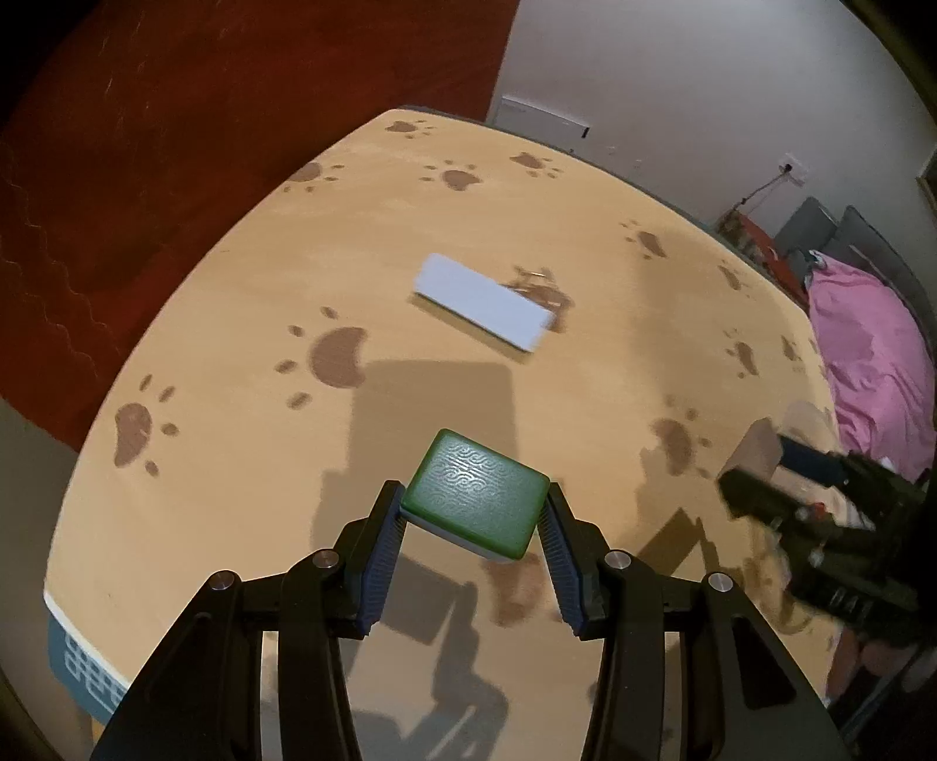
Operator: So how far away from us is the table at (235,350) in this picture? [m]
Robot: 0.20 meters
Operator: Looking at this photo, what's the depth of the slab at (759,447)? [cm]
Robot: 15 centimeters
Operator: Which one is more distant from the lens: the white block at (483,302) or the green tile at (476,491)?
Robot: the white block
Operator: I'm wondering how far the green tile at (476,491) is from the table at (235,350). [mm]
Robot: 189 millimeters
